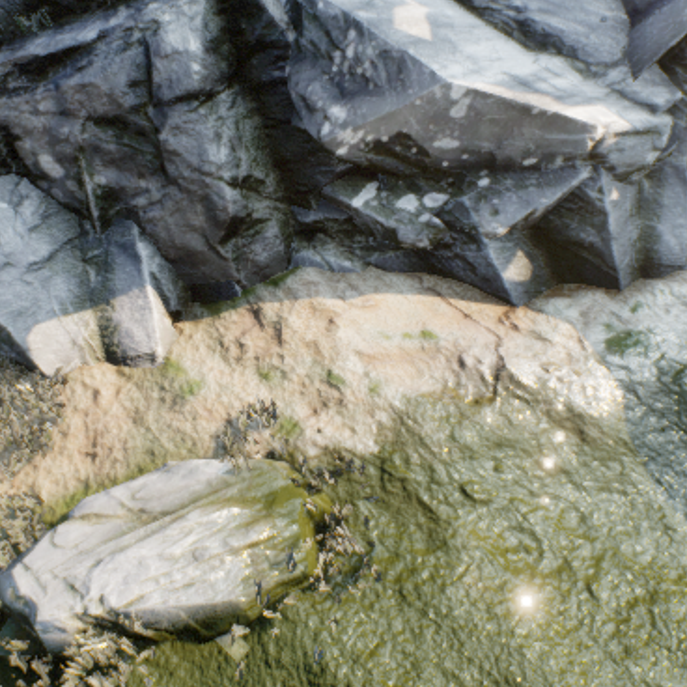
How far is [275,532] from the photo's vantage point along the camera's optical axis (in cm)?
751

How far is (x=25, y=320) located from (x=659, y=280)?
1085 centimetres

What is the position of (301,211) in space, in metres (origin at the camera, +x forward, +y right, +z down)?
(10.32, -0.77, -2.34)

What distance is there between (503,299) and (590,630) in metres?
5.19

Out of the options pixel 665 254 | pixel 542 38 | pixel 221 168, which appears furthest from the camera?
pixel 665 254

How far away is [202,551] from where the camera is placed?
729 cm

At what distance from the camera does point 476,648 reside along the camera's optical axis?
7006 millimetres

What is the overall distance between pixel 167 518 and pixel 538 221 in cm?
783

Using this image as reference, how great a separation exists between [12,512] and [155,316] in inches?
133

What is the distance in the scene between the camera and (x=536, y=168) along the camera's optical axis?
10.0 metres

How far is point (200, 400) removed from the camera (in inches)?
346

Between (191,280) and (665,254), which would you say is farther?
(665,254)

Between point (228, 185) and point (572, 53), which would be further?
point (572, 53)

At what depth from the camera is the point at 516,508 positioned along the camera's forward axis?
27.0ft

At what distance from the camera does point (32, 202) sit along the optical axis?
8.91 m

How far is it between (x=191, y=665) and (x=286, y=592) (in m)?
1.27

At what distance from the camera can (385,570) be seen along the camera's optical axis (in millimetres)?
7492

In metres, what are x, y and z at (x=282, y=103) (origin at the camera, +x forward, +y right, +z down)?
(9.13, -0.99, -3.84)

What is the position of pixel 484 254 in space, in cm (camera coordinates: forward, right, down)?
(1032, 233, -154)

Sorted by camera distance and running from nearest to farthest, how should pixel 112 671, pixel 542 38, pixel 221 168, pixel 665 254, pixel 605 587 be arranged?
pixel 112 671 < pixel 605 587 < pixel 221 168 < pixel 542 38 < pixel 665 254

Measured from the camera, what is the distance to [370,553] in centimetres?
761

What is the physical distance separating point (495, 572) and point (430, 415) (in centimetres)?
218

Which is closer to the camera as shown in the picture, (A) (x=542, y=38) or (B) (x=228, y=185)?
(B) (x=228, y=185)
